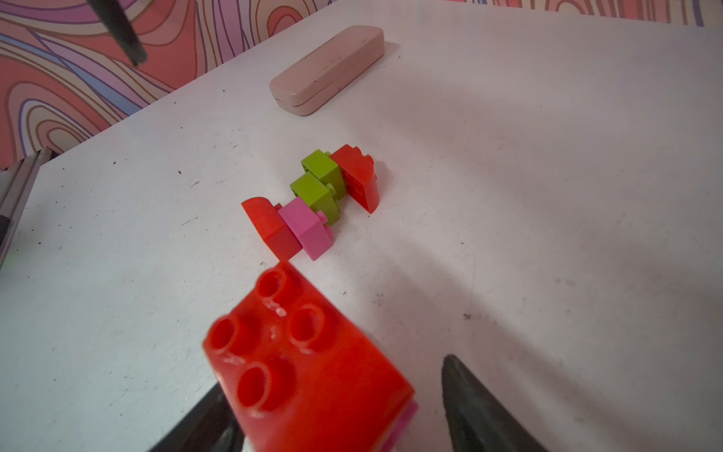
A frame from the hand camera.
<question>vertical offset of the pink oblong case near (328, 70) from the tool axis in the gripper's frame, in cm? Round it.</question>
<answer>It's 11 cm up.</answer>
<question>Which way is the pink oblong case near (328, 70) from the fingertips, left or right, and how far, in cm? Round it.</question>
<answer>It's 3 cm to the left.</answer>
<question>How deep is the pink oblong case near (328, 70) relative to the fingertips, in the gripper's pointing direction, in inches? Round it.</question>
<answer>12 in forward.</answer>
